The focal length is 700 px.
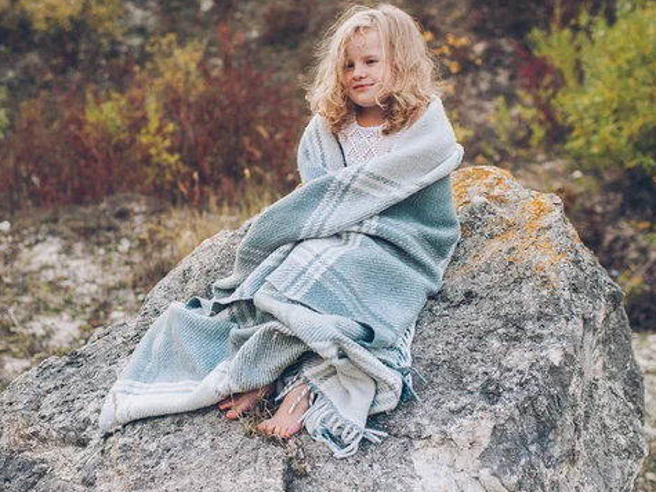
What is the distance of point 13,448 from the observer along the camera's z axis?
2.62m

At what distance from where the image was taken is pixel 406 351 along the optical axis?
2572 mm

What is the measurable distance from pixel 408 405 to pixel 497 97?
210 inches

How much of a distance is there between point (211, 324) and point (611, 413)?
66.1 inches

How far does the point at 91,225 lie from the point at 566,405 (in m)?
4.10

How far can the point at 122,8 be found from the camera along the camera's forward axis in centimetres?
808

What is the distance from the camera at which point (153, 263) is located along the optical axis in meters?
5.00

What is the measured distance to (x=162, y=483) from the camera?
91.0 inches

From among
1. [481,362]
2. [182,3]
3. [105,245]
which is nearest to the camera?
[481,362]

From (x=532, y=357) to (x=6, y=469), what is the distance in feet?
6.35

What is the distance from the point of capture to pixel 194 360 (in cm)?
262

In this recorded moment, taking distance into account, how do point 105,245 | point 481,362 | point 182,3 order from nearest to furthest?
1. point 481,362
2. point 105,245
3. point 182,3

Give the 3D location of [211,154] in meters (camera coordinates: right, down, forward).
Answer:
(-1.00, -0.79, 6.04)

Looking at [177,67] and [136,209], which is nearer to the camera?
[136,209]

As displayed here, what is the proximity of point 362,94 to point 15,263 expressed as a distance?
3301mm

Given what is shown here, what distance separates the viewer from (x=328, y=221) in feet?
8.98

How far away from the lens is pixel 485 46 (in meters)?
7.60

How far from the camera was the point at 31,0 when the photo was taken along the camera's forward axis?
25.2ft

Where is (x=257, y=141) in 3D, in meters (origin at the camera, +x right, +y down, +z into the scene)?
(-0.61, -0.91, 6.13)

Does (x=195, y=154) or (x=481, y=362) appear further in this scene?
(x=195, y=154)

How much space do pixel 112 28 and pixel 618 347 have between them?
6521mm

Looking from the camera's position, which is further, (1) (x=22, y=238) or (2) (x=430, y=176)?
(1) (x=22, y=238)

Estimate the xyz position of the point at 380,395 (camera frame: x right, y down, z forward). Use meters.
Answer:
(0.18, 0.51, 2.40)
